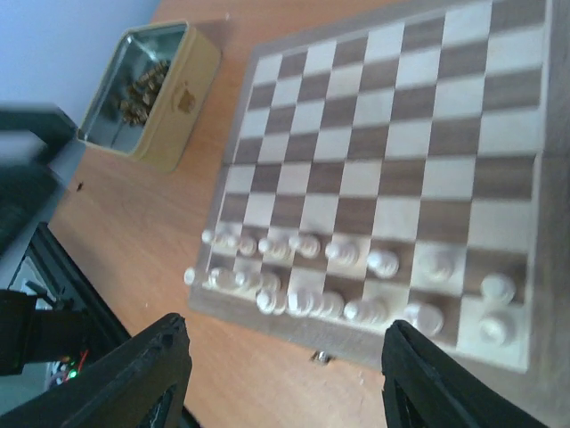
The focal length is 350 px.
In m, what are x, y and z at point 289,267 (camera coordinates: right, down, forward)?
(0.003, 0.043, 0.277)

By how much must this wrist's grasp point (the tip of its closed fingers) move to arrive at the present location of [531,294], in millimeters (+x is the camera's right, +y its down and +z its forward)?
(131, 11, 89)

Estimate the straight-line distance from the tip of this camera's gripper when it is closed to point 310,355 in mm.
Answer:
194

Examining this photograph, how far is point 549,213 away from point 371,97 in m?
0.148

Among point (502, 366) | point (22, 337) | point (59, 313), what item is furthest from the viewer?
point (59, 313)

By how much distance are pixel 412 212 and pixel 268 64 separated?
0.223 meters

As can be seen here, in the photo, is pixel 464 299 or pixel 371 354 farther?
pixel 371 354

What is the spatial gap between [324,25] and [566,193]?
248mm

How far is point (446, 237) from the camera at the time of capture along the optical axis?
0.710 feet

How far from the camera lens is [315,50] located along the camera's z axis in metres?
0.327

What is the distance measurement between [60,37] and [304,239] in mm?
594

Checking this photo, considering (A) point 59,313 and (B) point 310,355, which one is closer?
(B) point 310,355

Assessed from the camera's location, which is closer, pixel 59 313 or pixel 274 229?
pixel 274 229

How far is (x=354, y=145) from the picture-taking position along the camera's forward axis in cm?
27.3

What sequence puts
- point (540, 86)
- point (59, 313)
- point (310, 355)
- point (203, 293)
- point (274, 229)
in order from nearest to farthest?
1. point (540, 86)
2. point (310, 355)
3. point (274, 229)
4. point (203, 293)
5. point (59, 313)

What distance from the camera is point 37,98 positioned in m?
0.581

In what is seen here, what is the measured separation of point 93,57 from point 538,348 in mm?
732

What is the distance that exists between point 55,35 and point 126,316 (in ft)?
1.584

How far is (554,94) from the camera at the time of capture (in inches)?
8.03

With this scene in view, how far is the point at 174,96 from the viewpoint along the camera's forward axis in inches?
16.36

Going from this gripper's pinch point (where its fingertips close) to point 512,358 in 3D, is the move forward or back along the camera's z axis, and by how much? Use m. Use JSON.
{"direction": "forward", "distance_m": 0.087}

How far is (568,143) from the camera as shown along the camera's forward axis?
193mm

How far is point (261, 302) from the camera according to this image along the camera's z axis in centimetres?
26.0

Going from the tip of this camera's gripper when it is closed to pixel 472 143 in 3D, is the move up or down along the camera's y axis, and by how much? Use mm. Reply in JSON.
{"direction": "up", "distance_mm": 77}

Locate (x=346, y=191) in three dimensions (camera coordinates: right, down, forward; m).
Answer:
(0.047, -0.016, 0.265)

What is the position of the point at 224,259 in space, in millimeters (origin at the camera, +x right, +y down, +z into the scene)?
(-54, 43, 317)

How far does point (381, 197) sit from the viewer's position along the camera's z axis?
0.248m
